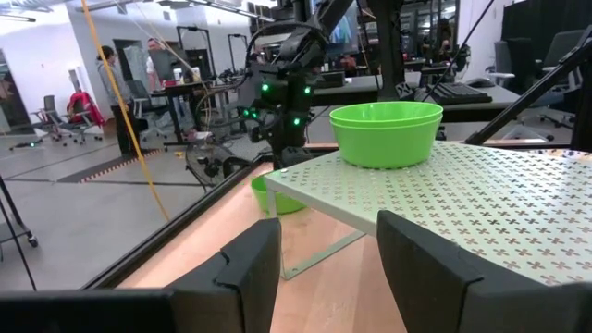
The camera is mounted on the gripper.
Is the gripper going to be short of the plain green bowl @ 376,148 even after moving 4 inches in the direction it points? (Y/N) Y
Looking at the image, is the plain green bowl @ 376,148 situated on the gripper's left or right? Right
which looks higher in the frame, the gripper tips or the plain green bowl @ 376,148 The plain green bowl @ 376,148
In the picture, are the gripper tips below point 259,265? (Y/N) N
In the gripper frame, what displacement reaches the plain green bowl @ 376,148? Right 2.5 inches / down 0.9 inches / forward 7.1 inches
